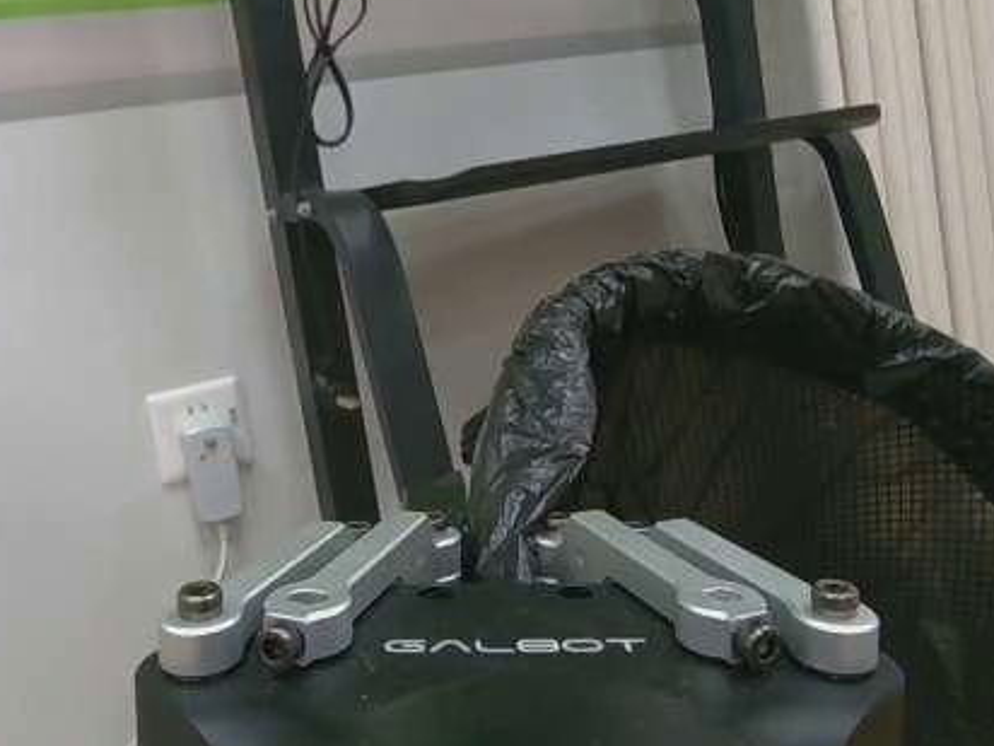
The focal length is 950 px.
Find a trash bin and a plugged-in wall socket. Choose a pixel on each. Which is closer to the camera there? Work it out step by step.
Trash bin: pixel (751, 397), depth ≈ 28.7 cm
Plugged-in wall socket: pixel (203, 404), depth ≈ 87.7 cm
Compare the depths: 28.7 < 87.7
Closer: trash bin
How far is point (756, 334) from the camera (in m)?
0.278
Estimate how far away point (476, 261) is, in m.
1.008
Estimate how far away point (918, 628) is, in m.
0.290
